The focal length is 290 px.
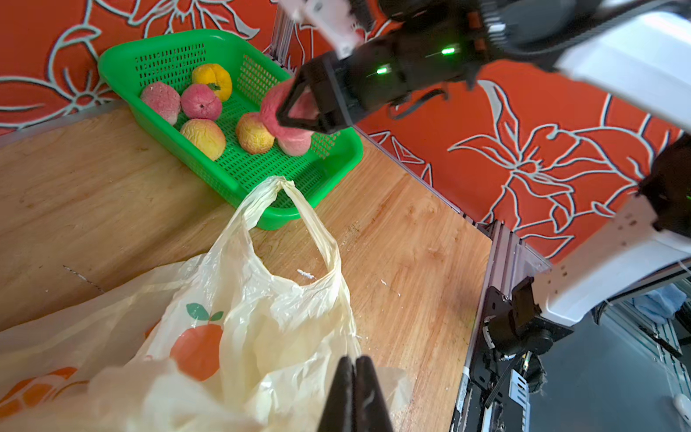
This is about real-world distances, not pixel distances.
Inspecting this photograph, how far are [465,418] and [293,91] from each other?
488 mm

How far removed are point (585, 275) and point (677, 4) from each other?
29.1 cm

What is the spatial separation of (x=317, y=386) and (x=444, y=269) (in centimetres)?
43.8

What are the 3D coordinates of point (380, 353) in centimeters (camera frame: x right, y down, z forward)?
(5.3, 19.2, 44.8)

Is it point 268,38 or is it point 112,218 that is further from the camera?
point 268,38

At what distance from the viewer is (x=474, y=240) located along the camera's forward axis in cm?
67.5

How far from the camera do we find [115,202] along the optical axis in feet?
1.37

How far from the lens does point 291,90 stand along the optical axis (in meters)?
0.30

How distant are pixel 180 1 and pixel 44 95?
251 mm

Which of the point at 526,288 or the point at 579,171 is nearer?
the point at 526,288

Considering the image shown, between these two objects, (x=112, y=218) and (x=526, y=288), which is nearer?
(x=112, y=218)

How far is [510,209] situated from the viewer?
2.378ft

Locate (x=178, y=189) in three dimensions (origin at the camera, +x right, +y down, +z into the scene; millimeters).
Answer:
(-258, -40, 466)

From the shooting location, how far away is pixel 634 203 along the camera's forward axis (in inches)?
12.97

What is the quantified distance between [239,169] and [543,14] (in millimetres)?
466

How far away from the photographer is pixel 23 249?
353mm

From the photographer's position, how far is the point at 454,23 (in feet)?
0.72

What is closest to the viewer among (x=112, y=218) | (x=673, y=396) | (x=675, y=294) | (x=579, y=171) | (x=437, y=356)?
(x=112, y=218)

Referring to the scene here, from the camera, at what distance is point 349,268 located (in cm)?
50.7

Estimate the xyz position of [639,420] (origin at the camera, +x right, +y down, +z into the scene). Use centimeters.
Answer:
(57.5, 37.4, 57.1)

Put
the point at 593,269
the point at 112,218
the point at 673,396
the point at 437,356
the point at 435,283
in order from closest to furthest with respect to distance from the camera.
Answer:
the point at 593,269, the point at 112,218, the point at 437,356, the point at 435,283, the point at 673,396

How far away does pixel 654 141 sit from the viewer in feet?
1.69

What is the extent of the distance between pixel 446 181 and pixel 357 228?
341mm
